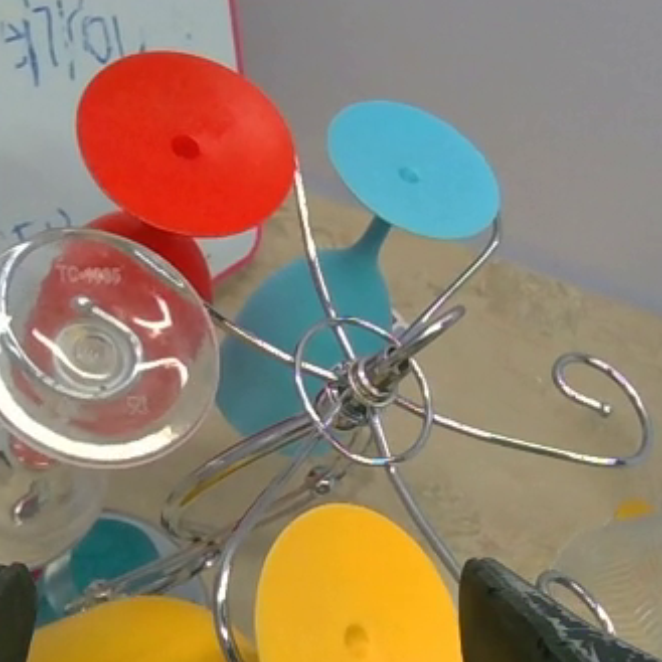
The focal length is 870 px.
Q1. Does the red disc @ 184,133 measure less than 10 centimeters from side to side?
A1. yep

Q2. camera to the red disc @ 184,133 distance pls
A2. 29.0 centimeters

